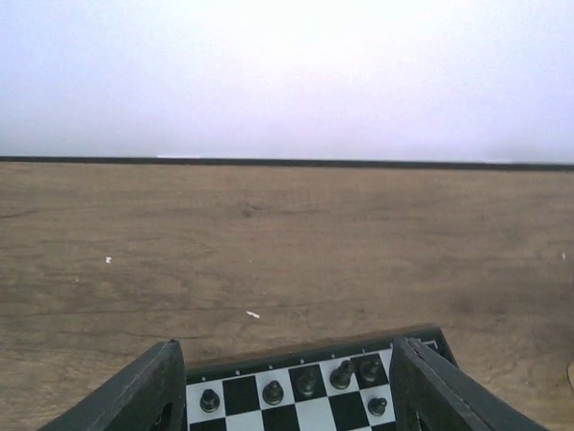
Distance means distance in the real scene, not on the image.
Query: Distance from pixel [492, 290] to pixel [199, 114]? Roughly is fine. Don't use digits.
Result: forty-five centimetres
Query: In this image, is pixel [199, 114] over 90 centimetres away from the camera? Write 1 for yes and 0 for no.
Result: 0
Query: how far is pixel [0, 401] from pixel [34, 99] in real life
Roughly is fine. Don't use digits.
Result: thirty-six centimetres
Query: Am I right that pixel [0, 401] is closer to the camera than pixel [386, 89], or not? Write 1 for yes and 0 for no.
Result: 1
